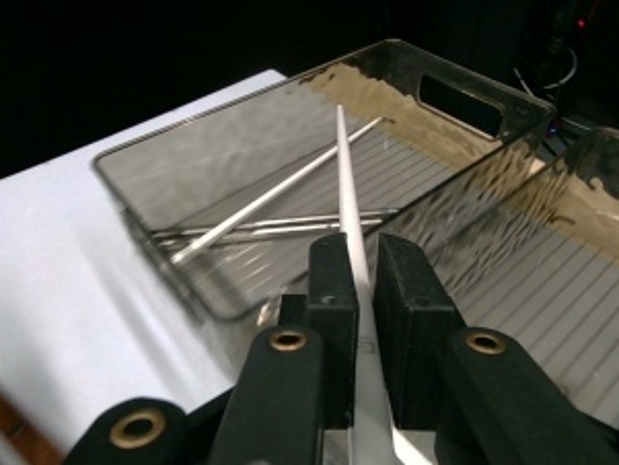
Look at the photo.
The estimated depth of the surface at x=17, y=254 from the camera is 32.2 cm.
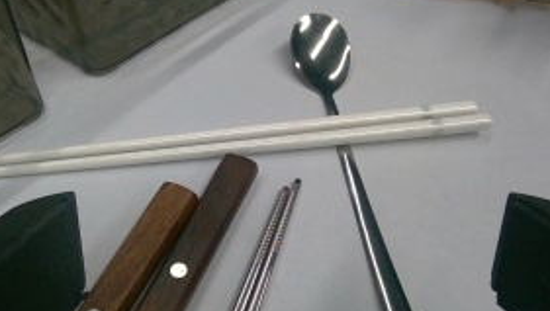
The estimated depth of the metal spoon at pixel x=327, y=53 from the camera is 24.3 cm.
